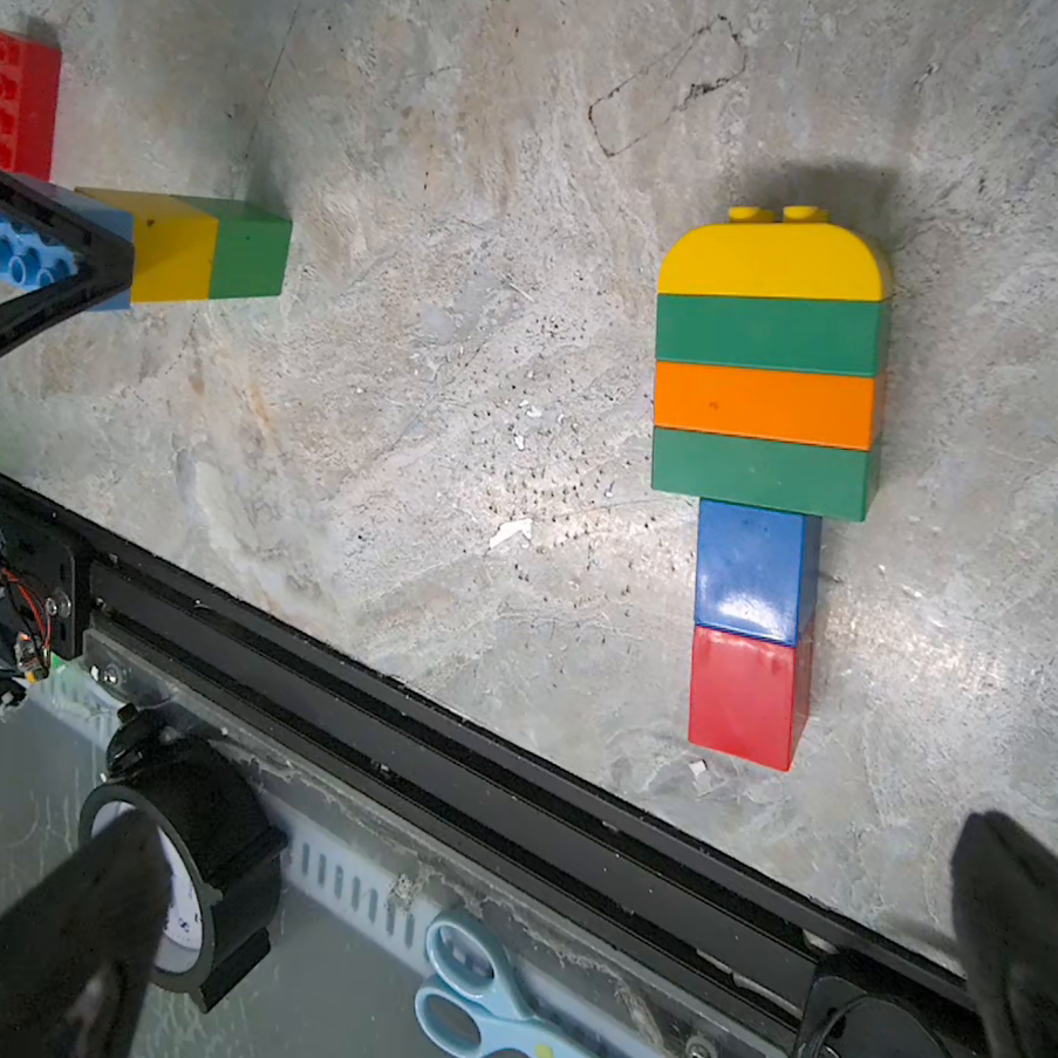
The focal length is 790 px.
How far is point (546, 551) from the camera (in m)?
0.309
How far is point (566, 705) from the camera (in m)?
0.314
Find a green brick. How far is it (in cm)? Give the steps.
Location: (782, 476)
Edge pixels: (652, 466), (876, 483)
Size in the image = sqrt((876 - 652)^2 + (483 - 466)^2) = 225 px
True size ≈ 6.4 cm
Distance = focal length * true size / size in the image = 790 * 6.4 / 225 = 22.5 cm
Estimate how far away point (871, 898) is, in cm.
26.7
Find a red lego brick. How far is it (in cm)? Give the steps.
Location: (751, 676)
Edge pixels: (745, 759), (753, 639)
Size in the image = sqrt((753 - 745)^2 + (759 - 639)^2) = 120 px
True size ≈ 3.7 cm
Distance = focal length * true size / size in the image = 790 * 3.7 / 120 = 24.4 cm
